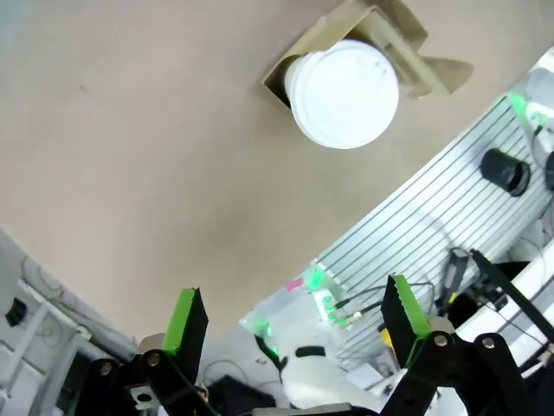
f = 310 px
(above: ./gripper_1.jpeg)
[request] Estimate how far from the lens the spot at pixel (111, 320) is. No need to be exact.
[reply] Close to 52 cm.
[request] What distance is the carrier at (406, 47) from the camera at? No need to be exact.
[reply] Approximately 18 cm.
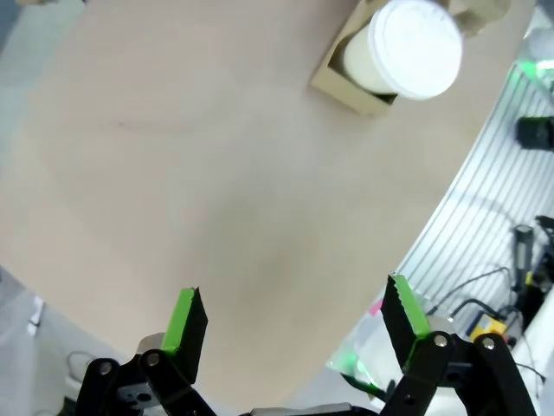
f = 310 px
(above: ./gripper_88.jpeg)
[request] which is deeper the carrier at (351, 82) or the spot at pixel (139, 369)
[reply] The more distant is the carrier at (351, 82).
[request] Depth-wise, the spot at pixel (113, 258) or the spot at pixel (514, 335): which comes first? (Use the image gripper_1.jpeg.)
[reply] The spot at pixel (113, 258), by the look of it.
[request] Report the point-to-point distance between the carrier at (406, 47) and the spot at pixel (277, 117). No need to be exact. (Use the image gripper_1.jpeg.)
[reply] Approximately 23 cm.
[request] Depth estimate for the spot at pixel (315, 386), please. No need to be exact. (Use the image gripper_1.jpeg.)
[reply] It's 48 cm away.
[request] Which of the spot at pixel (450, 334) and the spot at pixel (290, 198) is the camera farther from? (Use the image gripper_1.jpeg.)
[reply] The spot at pixel (290, 198) is the more distant one.
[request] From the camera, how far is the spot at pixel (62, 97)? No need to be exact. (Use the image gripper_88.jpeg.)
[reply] 35 cm or so.
